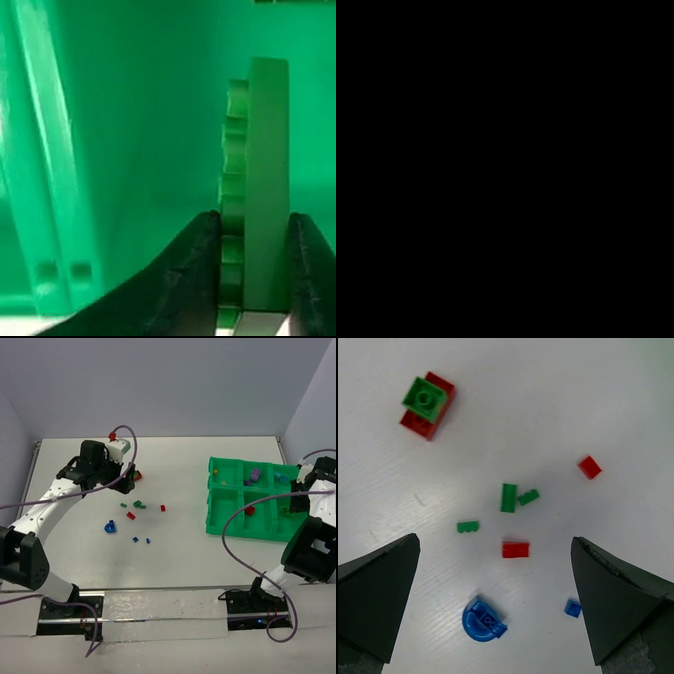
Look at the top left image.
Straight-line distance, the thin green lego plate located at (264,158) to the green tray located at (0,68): 6.7 cm.
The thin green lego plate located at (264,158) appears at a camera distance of 14.5 cm.
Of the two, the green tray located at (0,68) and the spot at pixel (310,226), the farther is the green tray located at (0,68).
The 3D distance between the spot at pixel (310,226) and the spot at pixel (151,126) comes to 12.6 cm.
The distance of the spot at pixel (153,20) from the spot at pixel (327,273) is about 14.8 cm.
